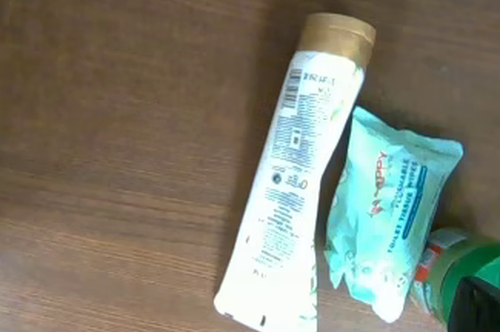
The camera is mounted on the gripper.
I need to line up with the green wipes packet at pixel 402,162. How far sideways?
Answer:
About 4.9 in to the right.
Please estimate how far the green wipes packet at pixel 402,162 lies ahead of the gripper tips along its pointing axis.
Answer:
Something like 8.2 in.
